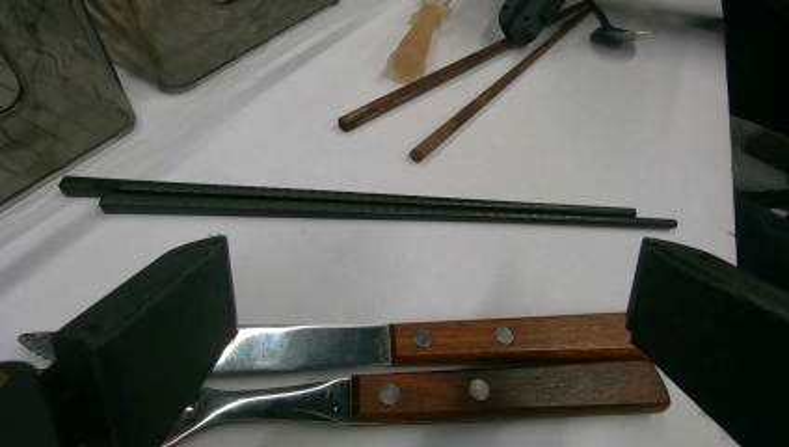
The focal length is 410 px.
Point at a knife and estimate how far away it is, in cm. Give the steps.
Position in the image: (587, 338)
Edges: (426, 323), (427, 364)
Apparent span = √((427 − 426)² + (364 − 323)²) = 41 px
Real span ≈ 1.2 cm
Depth = focal length × real span / apparent span = 410 × 1.2 / 41 = 12.0 cm
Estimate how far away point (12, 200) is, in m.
0.150
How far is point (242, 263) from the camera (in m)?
0.146
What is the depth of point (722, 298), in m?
0.066
